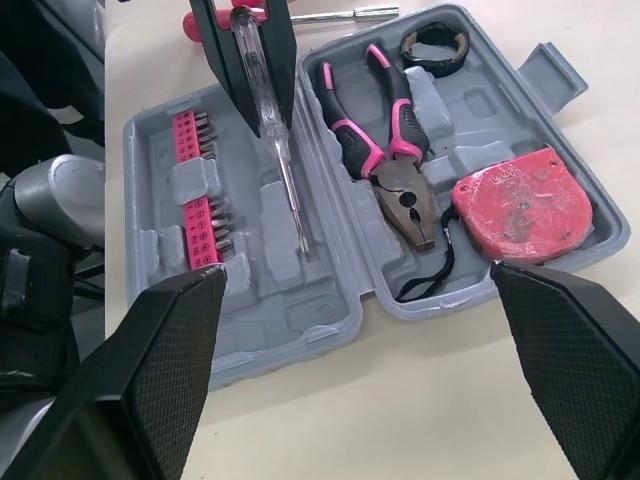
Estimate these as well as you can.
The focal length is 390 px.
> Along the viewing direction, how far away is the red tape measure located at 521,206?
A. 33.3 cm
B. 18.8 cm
B
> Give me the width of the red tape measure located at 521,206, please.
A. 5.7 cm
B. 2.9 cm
A
